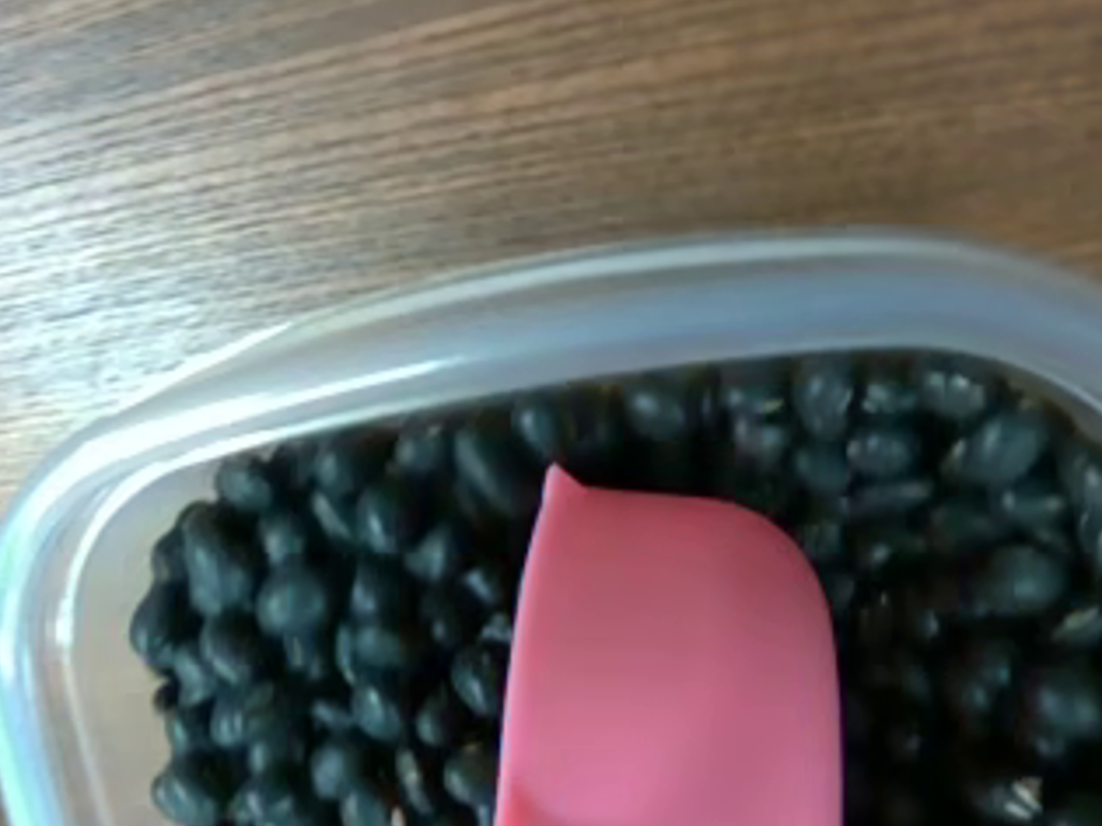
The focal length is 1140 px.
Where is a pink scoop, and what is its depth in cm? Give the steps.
Pixel: (669, 789)
Opposite edges: (503, 762), (837, 799)
Apparent size = sqrt((837 - 503)**2 + (799 - 762)**2) = 336 px
True size ~ 3.7 cm
Distance = focal length * true size / apparent size = 1140 * 3.7 / 336 = 12.6 cm
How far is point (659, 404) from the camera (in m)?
0.139
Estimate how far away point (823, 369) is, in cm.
13.5
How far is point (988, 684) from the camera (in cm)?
13.9
